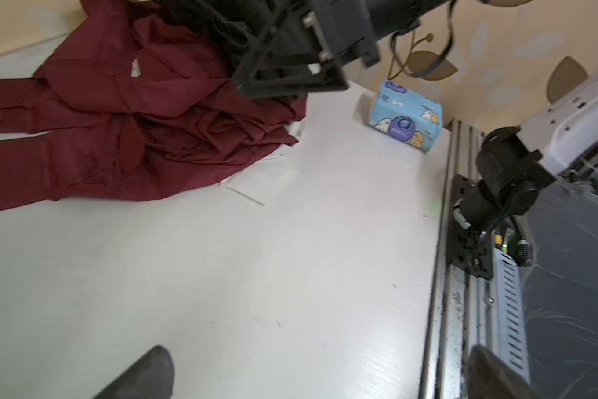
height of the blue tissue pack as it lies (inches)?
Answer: Approximately 2.4 inches.
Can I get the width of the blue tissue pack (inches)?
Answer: Approximately 5.0 inches.
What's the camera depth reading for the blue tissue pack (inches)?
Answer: Approximately 21.3 inches.
